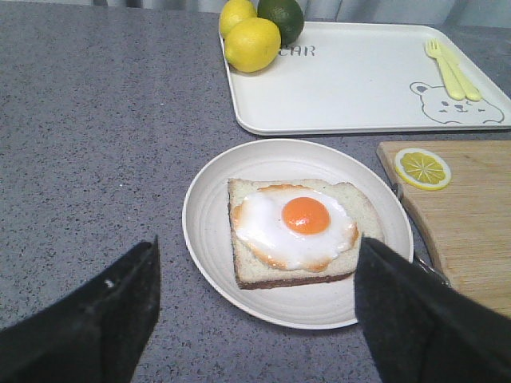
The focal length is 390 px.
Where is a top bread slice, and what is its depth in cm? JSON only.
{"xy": [254, 274], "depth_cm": 30.6}
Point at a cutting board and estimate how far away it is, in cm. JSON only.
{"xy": [461, 219], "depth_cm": 37.2}
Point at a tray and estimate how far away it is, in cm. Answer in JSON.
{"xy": [346, 77], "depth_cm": 55.3}
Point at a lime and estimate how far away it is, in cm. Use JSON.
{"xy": [286, 21], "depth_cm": 55.1}
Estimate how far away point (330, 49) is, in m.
0.607
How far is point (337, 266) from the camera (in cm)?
31.9
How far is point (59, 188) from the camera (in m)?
0.365
